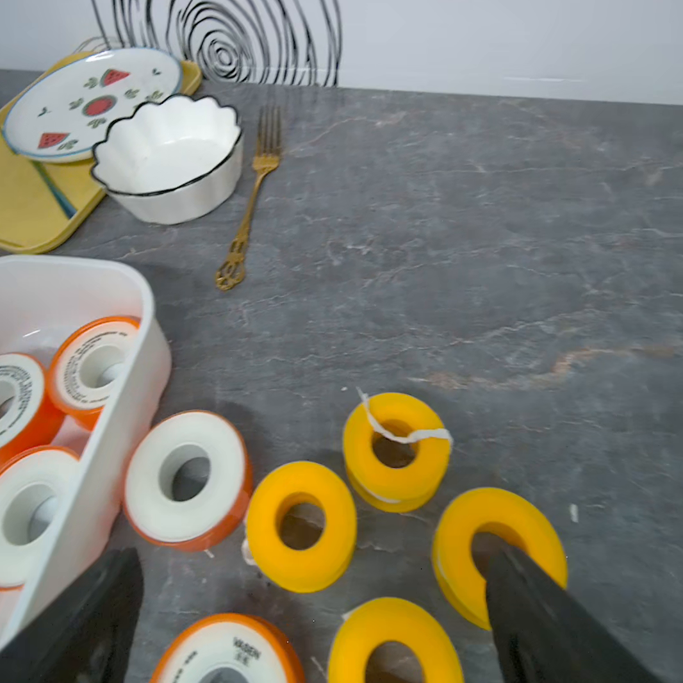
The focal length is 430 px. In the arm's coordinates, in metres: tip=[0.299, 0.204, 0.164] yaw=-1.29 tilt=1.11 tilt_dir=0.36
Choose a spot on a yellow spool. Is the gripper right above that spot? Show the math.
Yellow spool: at (493, 510)
Where the gripper would land: (353, 620)
Gap right in the picture ≈ 0.073 m
Gap up in the picture ≈ 0.043 m
Picture right, in the arm's axes = (cos(yaw), sin(yaw)) = (cos(-1.29), sin(-1.29)) = (0.277, -0.961)
Picture up, in the arm's axes = (-sin(yaw), cos(yaw)) = (0.961, 0.277)
Move = gap right × picture right + gap up × picture up = 0.073 × (0.277, -0.961) + 0.043 × (0.961, 0.277) = (0.062, -0.058) m
Goal = tip + move = (0.299, 0.204) + (0.062, -0.058) = (0.361, 0.146) m
Length of the move = √(0.062² + (-0.058)²) = 0.085 m
Lined up (within 0.02 m)? 0.085 ≥ 0.02, so no
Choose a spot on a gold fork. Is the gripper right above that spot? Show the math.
Gold fork: at (229, 279)
Where the gripper would land: (353, 620)
Gap right in the picture ≈ -0.092 m
Gap up in the picture ≈ 0.218 m
Picture right, in the arm's axes = (cos(yaw), sin(yaw)) = (cos(-1.29), sin(-1.29)) = (0.277, -0.961)
Picture up, in the arm's axes = (-sin(yaw), cos(yaw)) = (0.961, 0.277)
Move = gap right × picture right + gap up × picture up = -0.092 × (0.277, -0.961) + 0.218 × (0.961, 0.277) = (0.184, 0.149) m
Goal = tip + move = (0.299, 0.204) + (0.184, 0.149) = (0.483, 0.353) m
Length of the move = √(0.184² + 0.149²) = 0.237 m
Lined up (within 0.02 m)? 0.237 ≥ 0.02, so no
